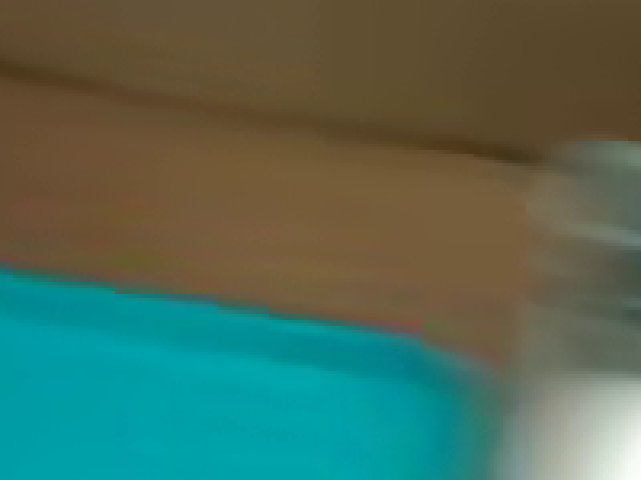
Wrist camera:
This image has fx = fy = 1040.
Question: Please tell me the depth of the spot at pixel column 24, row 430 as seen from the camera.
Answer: 44.0 cm

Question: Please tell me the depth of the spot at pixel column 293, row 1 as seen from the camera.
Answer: 44.6 cm

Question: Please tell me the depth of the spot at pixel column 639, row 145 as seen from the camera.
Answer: 45.0 cm

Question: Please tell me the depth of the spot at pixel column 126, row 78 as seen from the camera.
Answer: 52.6 cm

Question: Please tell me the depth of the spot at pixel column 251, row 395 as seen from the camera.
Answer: 43.2 cm

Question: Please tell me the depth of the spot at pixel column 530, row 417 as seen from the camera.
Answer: 40.6 cm

